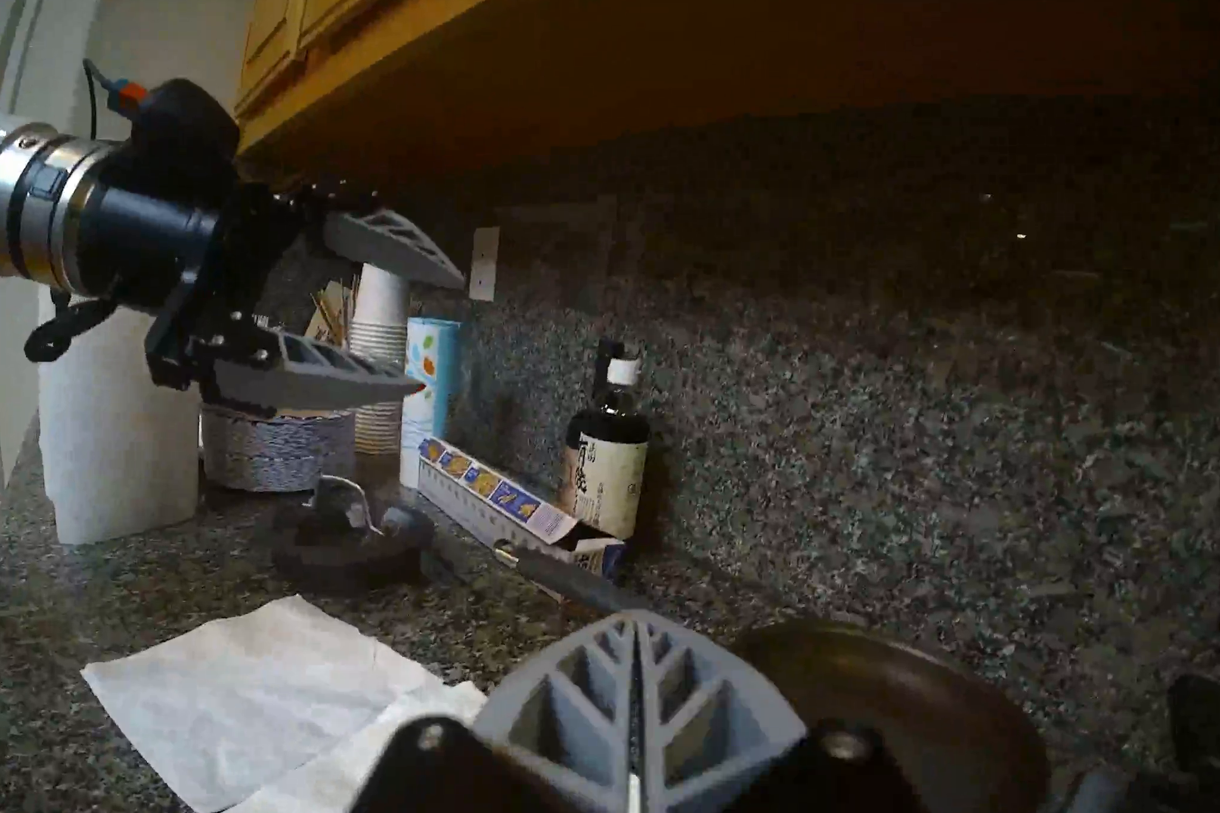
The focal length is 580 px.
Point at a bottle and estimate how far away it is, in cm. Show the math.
Pixel: (616, 434)
Endpoints: (578, 441), (646, 450)
Apparent size = sqrt((646 - 578)^2 + (450 - 441)^2) = 69 px
Real size ≈ 6.7 cm
Depth = focal length * real size / apparent size = 580 * 6.7 / 69 = 56.3 cm
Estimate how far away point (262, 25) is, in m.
0.756
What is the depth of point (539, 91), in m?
0.542
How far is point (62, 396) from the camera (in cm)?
40.6
